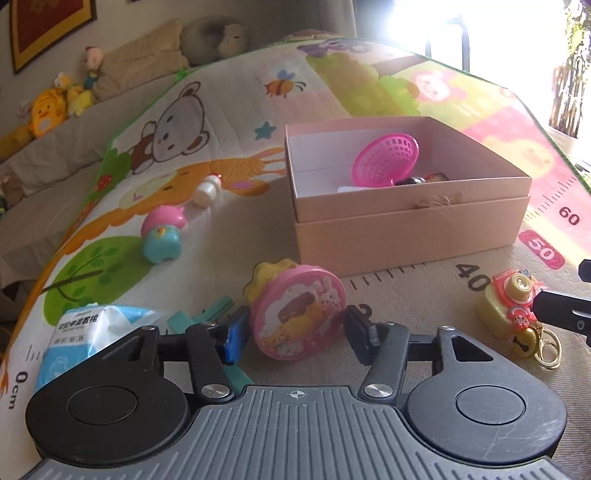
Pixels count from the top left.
From where the picture was taken, the pink toy basket at pixel 386,159 is about 28.6 cm away.
From the blue tissue pack at pixel 74,336 to the pink toy basket at pixel 386,159 it is 32.3 cm.
Measured from the camera, the farther of the pink round toy tin at pixel 299,311 and the open pink box at pixel 410,222 is the open pink box.
Seen from the camera, the spot at pixel 93,157 lies at a depth of 100.1 cm.
